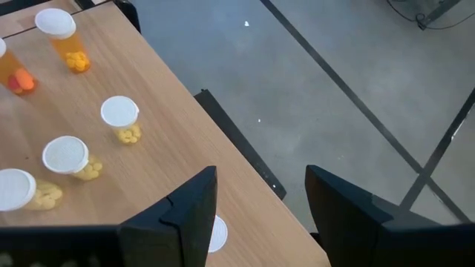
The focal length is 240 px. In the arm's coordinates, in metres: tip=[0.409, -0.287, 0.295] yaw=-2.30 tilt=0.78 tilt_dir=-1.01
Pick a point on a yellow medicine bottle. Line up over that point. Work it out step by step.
Yellow medicine bottle: at (55, 22)
Going straight down, the gripper lands at: (214, 205)
Offset right in the image ≈ -0.148 m
Offset up in the image ≈ 0.133 m
Image right, in the arm's axes = (cos(yaw), sin(yaw)) = (cos(-2.30), sin(-2.30)) = (-0.666, -0.746)
Image up, in the arm's axes = (-sin(yaw), cos(yaw)) = (0.746, -0.666)
Move = offset right * image right + offset up * image up = -0.148 * (-0.666, -0.746) + 0.133 * (0.746, -0.666) = (0.198, 0.022) m
New position = tip + move = (0.409, -0.287) + (0.198, 0.022) = (0.607, -0.265) m
Distance to move = sqrt(0.198^2 + 0.022^2) = 0.199 m
Already lined up (within 0.02 m)? 0.199 >= 0.02, so no
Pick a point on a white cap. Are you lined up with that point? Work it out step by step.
White cap: at (17, 180)
Going straight down, the gripper lands at: (214, 205)
Offset right in the image ≈ -0.139 m
Offset up in the image ≈ 0.006 m
Image right, in the arm's axes = (cos(yaw), sin(yaw)) = (cos(-2.30), sin(-2.30)) = (-0.666, -0.746)
Image up, in the arm's axes = (-sin(yaw), cos(yaw)) = (0.746, -0.666)
Move = offset right * image right + offset up * image up = -0.139 * (-0.666, -0.746) + 0.006 * (0.746, -0.666) = (0.097, 0.100) m
New position = tip + move = (0.409, -0.287) + (0.097, 0.100) = (0.506, -0.187) m
Distance to move = sqrt(0.097^2 + 0.100^2) = 0.139 m
Lined up (within 0.02 m)? 0.139 >= 0.02, so no
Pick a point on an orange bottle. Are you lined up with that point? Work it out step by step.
Orange bottle: at (17, 78)
Going straight down, the gripper lands at: (214, 205)
Offset right in the image ≈ -0.186 m
Offset up in the image ≈ 0.101 m
Image right, in the arm's axes = (cos(yaw), sin(yaw)) = (cos(-2.30), sin(-2.30)) = (-0.666, -0.746)
Image up, in the arm's axes = (-sin(yaw), cos(yaw)) = (0.746, -0.666)
Move = offset right * image right + offset up * image up = -0.186 * (-0.666, -0.746) + 0.101 * (0.746, -0.666) = (0.199, 0.071) m
New position = tip + move = (0.409, -0.287) + (0.199, 0.071) = (0.608, -0.216) m
Distance to move = sqrt(0.199^2 + 0.071^2) = 0.211 m
Lined up (within 0.02 m)? 0.211 >= 0.02, so no
